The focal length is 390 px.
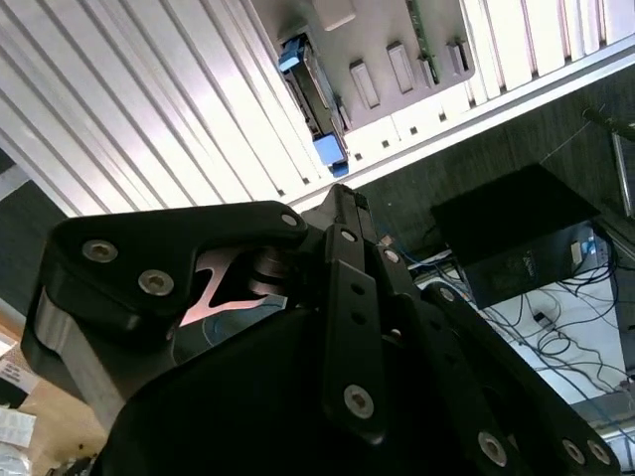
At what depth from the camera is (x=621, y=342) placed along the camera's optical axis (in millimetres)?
1796

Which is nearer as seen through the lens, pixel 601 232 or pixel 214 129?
pixel 214 129

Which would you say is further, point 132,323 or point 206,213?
point 206,213

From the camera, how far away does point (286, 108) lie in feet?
1.63

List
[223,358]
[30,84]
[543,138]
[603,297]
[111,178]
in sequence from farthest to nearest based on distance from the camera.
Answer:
1. [603,297]
2. [543,138]
3. [111,178]
4. [30,84]
5. [223,358]

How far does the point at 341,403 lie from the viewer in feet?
0.21

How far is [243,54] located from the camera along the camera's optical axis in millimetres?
460

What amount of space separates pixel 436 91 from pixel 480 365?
17.79 inches

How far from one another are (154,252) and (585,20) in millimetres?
562

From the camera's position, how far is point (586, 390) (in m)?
1.97

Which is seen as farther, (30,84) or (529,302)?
(529,302)

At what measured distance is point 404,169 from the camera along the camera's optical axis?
145.9cm

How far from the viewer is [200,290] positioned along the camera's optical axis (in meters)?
0.10

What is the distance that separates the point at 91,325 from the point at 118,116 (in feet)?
1.65

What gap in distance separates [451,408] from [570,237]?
1323 mm

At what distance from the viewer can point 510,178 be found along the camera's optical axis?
144.7 cm

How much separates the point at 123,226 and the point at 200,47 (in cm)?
43.9

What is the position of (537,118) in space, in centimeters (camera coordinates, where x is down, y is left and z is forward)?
(-41.4, -76.3, 135.4)

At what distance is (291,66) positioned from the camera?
31.7 cm

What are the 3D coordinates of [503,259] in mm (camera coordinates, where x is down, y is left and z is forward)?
(68, -578, 1221)

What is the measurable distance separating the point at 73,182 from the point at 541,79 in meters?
0.63

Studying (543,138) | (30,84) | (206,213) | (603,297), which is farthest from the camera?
(603,297)

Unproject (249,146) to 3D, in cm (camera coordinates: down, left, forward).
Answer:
(-12.2, 9.0, 52.4)
